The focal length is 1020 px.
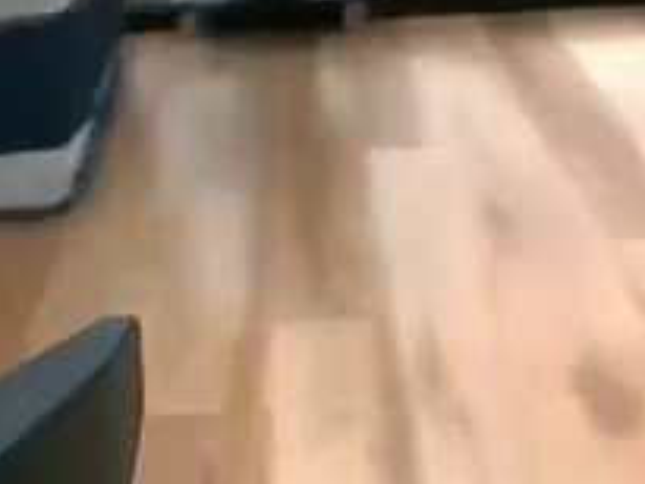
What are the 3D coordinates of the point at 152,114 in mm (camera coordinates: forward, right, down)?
(567, -94, -71)

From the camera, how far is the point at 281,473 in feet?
1.025

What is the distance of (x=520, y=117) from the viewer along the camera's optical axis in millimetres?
538

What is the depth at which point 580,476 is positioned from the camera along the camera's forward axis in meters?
0.305

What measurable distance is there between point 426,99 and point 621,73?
12.0cm

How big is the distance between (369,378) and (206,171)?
7.22 inches

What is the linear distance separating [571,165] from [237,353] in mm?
207

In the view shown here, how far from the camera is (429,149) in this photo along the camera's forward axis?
1.660ft

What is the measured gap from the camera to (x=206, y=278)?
1.350 ft

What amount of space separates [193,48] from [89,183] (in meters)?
0.200

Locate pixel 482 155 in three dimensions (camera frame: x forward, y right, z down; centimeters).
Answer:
(50.0, 7.9, -4.3)

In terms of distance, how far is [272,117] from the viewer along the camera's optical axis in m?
0.556

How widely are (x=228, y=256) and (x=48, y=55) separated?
0.354ft

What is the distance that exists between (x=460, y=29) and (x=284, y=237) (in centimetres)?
29.5

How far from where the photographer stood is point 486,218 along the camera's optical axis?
44.6 centimetres

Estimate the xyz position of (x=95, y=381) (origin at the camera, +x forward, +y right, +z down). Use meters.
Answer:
(0.090, -0.020, 0.012)

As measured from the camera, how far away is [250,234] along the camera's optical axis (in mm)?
442

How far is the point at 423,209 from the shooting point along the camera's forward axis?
0.454 meters
